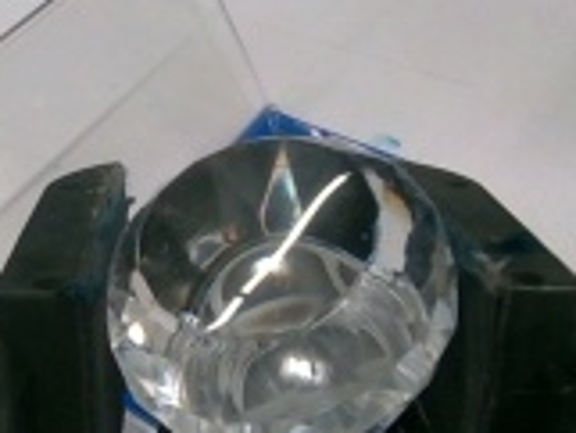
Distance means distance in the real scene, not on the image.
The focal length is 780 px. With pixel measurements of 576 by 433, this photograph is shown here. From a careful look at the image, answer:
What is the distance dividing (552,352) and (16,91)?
0.194 metres

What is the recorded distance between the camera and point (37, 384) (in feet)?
0.260

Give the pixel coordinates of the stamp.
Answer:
(302, 370)

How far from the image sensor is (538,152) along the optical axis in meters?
0.311

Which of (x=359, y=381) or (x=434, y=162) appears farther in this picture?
(x=434, y=162)

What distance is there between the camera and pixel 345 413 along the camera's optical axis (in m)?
0.085

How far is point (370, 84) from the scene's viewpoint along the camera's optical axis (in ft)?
1.131

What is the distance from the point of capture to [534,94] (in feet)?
1.091

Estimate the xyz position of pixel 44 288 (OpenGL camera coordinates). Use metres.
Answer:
(-0.025, -0.007, -0.079)

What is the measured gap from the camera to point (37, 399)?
0.080 m

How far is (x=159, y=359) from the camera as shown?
87 mm

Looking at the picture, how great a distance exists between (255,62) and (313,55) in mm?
26

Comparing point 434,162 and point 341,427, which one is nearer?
point 341,427

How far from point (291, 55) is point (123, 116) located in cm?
11.3

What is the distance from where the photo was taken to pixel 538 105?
1.077 ft

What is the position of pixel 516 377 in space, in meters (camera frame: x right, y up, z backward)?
(0.024, -0.017, -0.085)
